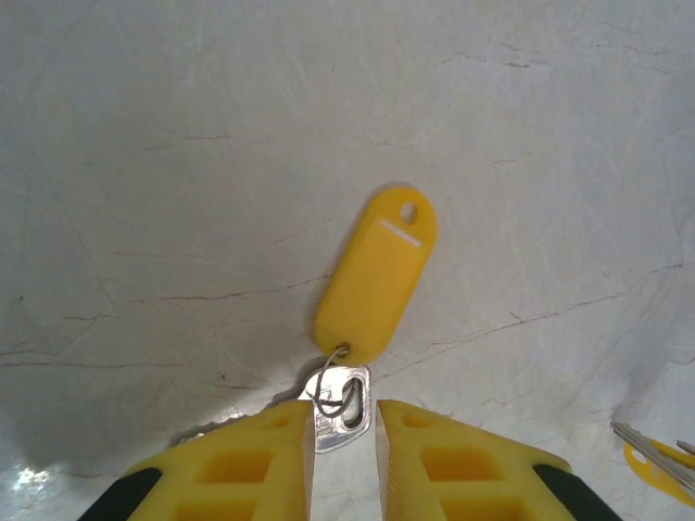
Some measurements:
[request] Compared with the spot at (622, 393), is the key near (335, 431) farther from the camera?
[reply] no
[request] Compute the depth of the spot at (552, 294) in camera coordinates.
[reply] 0.147 meters
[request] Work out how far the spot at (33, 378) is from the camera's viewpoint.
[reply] 0.082 meters
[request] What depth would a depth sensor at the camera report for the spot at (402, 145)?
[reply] 0.110 meters
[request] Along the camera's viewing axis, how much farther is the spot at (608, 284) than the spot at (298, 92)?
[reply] 0.066 meters
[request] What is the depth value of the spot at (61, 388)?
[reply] 0.084 meters
